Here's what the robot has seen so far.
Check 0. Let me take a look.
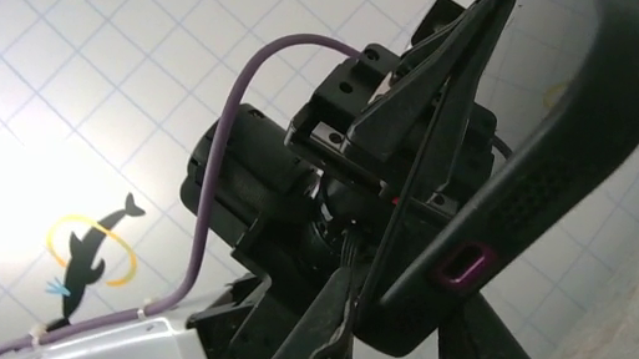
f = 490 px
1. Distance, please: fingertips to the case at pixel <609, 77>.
6.2 cm
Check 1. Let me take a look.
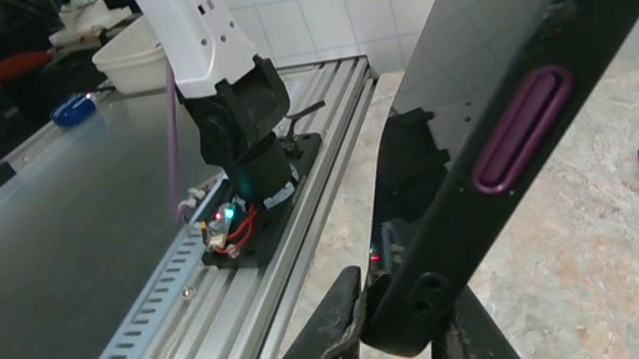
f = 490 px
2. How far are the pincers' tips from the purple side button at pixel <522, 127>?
5.2 cm
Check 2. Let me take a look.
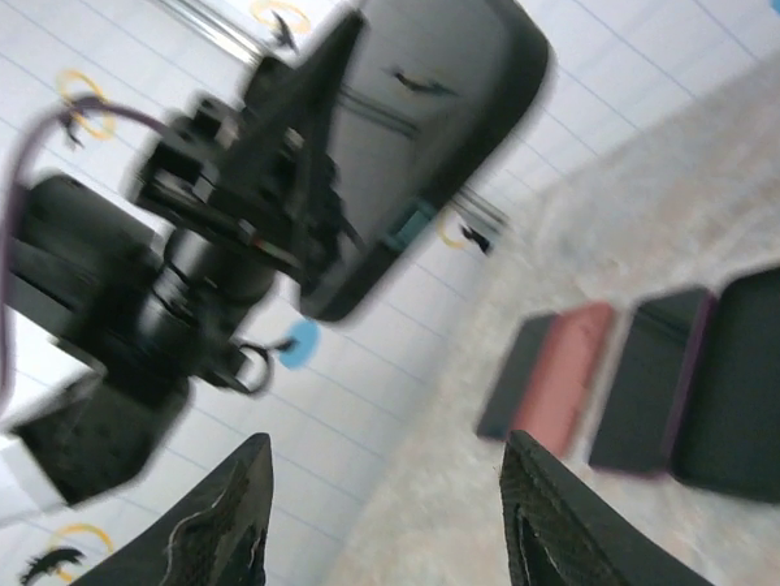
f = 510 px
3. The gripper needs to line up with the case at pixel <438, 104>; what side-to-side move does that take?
Right 0.9 cm
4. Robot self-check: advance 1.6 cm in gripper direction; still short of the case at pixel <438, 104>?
Yep
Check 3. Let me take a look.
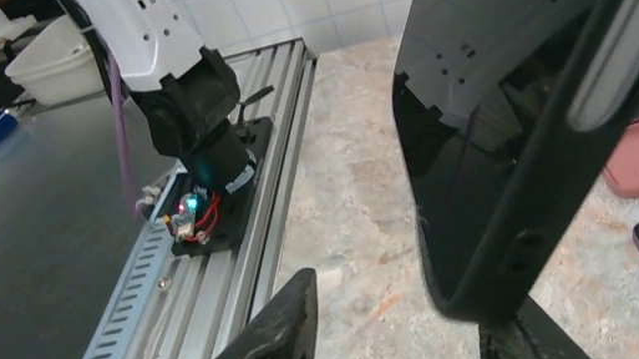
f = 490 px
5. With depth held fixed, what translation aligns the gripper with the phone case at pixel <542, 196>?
Right 1.7 cm, then up 3.8 cm
